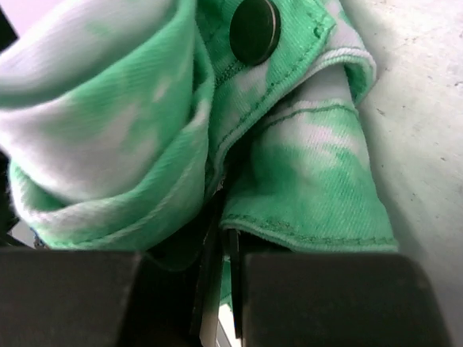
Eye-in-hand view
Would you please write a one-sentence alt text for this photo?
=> Close-up of green and white tie-dye style fabric above the dark fingers of a gripper.
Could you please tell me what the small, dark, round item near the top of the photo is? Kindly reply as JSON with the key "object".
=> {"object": "button"}
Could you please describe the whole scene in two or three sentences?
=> A folded, crumpled piece of green and white fabric with stitched edges fills much of the view, with a dark button on it. Two dark gripper fingers are visible along the bottom edge. A pale, greyish surface can be seen on the right.
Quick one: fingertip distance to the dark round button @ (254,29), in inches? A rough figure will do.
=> 3
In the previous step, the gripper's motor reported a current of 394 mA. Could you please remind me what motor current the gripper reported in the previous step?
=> 394 mA
